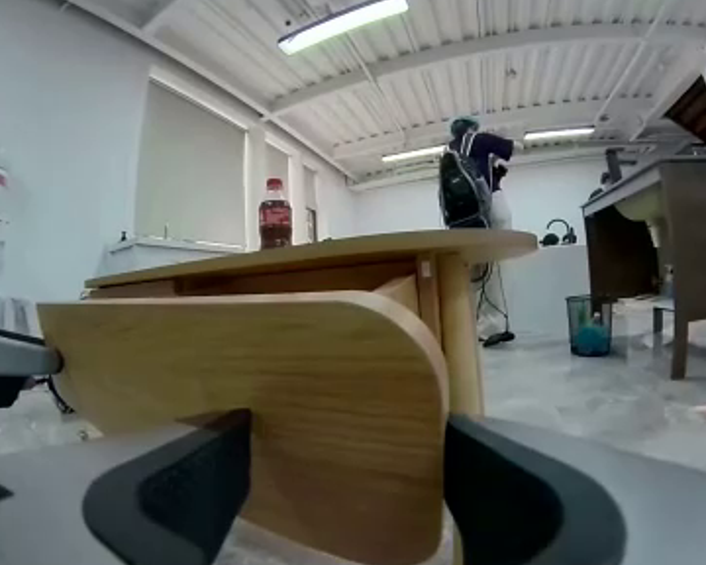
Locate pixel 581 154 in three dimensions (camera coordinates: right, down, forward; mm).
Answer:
(4107, -2267, 4316)

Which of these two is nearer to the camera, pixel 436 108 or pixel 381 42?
pixel 381 42

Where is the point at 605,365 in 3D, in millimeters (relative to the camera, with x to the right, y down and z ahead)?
(1072, 360, 1030)

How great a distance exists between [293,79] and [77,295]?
3288 mm

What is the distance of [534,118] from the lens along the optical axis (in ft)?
12.78

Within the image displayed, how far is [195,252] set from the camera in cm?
211.0

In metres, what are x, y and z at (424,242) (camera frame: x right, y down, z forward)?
(0.063, -0.035, 0.256)

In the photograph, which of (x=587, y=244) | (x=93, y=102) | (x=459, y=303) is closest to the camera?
(x=459, y=303)

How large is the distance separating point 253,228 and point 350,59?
7.717 ft

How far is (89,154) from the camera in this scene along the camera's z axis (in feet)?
5.51

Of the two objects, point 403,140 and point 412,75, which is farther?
point 403,140

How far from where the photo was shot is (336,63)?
2976 mm

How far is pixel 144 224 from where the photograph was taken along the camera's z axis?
2321 mm

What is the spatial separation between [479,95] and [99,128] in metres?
4.53

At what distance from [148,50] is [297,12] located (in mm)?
1485

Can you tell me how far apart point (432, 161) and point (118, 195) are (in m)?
5.06

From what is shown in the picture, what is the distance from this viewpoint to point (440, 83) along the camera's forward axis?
340.6 cm

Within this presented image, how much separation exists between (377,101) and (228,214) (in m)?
2.60

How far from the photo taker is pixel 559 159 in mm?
4523

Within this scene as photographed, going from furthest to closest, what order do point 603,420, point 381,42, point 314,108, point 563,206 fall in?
point 563,206
point 314,108
point 381,42
point 603,420

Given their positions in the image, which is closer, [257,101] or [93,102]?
[93,102]

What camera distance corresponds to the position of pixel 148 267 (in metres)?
1.74

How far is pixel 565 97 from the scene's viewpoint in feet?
11.36
